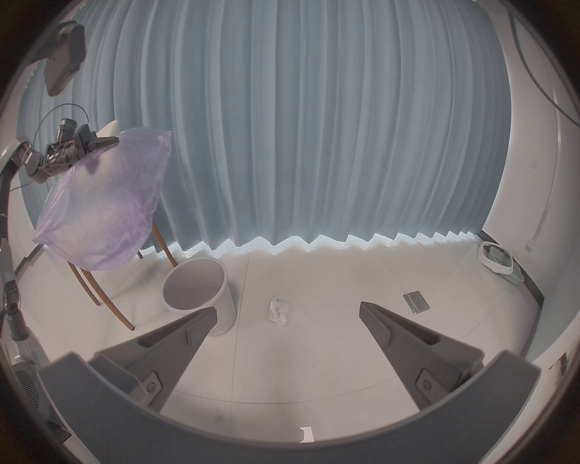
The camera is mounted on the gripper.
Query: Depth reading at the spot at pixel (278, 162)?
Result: 65.2 centimeters
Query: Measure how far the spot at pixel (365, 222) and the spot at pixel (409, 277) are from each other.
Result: 39.0 centimeters
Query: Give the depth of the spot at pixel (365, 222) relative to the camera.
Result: 87.0 centimeters
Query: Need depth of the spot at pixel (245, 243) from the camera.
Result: 91.5 centimeters
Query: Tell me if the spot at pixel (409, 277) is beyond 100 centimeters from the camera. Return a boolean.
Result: false
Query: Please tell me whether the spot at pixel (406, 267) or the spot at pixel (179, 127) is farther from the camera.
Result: the spot at pixel (406, 267)
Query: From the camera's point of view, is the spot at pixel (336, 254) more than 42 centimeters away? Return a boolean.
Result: true
